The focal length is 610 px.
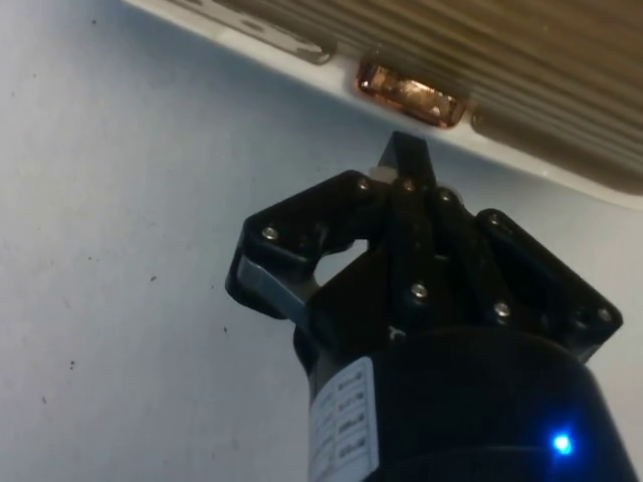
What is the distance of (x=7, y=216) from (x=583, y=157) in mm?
317

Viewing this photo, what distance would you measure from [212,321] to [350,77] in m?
0.218

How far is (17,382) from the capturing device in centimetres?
39.9

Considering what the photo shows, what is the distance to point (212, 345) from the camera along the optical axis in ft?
1.340

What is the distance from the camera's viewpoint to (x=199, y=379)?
41.4 centimetres

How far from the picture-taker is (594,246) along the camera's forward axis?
41.8cm

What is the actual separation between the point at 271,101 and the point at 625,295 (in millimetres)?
279

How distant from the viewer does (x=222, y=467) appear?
43.7 centimetres

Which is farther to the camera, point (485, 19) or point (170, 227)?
point (170, 227)

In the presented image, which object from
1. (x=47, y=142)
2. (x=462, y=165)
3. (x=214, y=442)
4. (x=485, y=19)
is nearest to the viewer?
(x=485, y=19)

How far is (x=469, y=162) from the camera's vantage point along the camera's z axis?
0.391m

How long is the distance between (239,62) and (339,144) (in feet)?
0.248

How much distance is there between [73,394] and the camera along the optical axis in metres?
0.407

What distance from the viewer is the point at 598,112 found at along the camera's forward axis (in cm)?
20.3

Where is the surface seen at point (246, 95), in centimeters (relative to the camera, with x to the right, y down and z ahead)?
(-4.5, -9.2, 36.3)

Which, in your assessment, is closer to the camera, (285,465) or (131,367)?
(131,367)

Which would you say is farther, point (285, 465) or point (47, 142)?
point (285, 465)

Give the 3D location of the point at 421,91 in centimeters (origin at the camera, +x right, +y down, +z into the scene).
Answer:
(3.7, -6.0, 23.2)

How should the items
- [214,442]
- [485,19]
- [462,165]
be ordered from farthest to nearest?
[214,442] → [462,165] → [485,19]

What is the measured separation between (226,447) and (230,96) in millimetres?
240

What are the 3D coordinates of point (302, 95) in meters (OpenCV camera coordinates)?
(-0.012, -0.093, 0.366)

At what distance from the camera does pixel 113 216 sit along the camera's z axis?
1.230 feet

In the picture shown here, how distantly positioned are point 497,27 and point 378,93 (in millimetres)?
63
